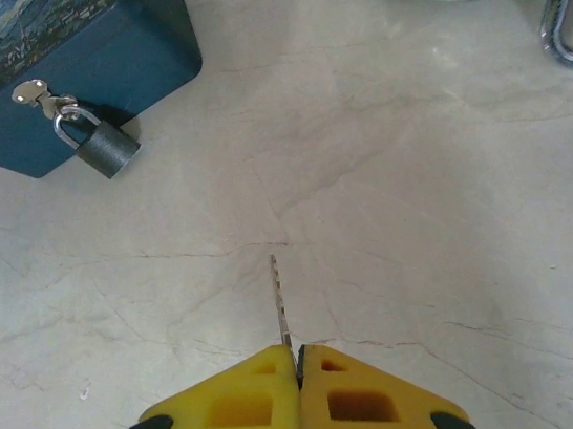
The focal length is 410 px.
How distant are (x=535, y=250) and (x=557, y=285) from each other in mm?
17

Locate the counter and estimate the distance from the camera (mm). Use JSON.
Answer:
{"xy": [434, 193], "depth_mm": 197}

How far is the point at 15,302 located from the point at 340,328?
0.245 metres

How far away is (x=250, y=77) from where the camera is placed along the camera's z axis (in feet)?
0.851

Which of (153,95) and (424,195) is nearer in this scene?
(424,195)

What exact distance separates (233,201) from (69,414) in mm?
169

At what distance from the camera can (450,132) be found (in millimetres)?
200

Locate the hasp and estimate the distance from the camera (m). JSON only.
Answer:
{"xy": [34, 92], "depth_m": 0.242}

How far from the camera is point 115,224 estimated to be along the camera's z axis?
0.277m

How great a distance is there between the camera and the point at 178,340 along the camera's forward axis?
0.776ft

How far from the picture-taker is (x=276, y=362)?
0.082m

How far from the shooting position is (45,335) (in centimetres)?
28.1

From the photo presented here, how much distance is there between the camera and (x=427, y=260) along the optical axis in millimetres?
191

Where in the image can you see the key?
(280,303)

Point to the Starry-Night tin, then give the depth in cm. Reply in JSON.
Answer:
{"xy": [57, 78], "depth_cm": 24.1}

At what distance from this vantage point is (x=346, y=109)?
0.227 m

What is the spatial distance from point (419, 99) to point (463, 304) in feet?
0.343

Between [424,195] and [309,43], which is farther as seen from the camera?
[309,43]

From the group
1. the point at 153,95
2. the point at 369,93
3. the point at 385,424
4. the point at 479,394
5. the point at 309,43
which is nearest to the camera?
the point at 385,424

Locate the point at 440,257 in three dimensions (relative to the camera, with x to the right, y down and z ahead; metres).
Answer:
(0.071, 0.020, 0.189)

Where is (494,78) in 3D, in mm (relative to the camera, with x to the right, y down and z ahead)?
(101, -66, 198)
